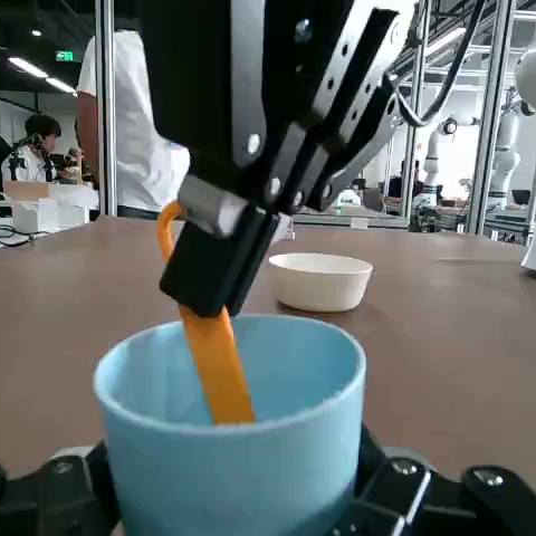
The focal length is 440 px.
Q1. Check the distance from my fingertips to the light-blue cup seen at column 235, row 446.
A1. About 2.9 inches from the light-blue cup seen at column 235, row 446.

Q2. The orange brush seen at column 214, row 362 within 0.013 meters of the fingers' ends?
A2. nope

